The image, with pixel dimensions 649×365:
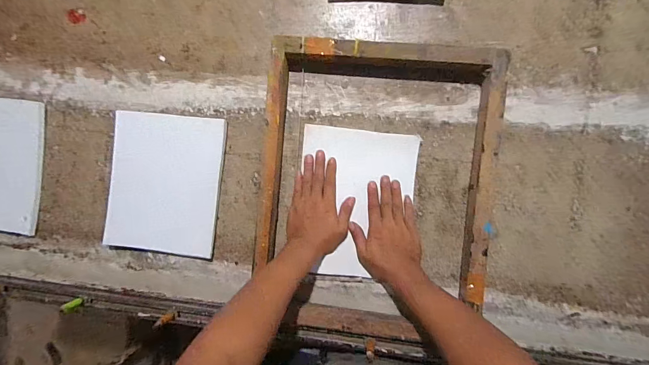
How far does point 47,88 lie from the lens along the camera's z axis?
0.667 m

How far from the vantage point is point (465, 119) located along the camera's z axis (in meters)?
0.593

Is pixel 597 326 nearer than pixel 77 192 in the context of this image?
Yes

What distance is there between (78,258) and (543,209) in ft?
2.924

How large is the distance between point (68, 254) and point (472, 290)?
775mm

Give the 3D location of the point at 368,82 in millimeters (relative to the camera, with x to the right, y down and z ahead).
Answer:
(81, -184, 606)

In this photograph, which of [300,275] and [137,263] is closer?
[300,275]

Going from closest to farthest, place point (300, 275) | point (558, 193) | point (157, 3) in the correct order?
point (300, 275) → point (558, 193) → point (157, 3)

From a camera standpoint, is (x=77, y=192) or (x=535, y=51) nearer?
(x=535, y=51)

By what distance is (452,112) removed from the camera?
0.595 m

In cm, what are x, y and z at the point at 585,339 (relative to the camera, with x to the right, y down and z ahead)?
(44.8, 26.9, 56.7)

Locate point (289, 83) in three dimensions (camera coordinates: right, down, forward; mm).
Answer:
(-67, -187, 621)

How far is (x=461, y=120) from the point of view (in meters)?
0.593

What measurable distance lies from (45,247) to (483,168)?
0.860 meters

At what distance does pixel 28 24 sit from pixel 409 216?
0.851 meters

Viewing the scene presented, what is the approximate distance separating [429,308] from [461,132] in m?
0.309

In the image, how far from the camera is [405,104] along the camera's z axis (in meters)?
0.605

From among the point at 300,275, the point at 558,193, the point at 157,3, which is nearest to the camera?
the point at 300,275

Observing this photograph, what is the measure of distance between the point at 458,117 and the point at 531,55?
0.517 ft

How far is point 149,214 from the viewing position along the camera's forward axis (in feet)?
2.132

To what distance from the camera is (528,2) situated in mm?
563

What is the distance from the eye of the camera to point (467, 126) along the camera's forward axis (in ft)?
1.944

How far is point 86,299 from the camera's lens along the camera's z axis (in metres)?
0.635
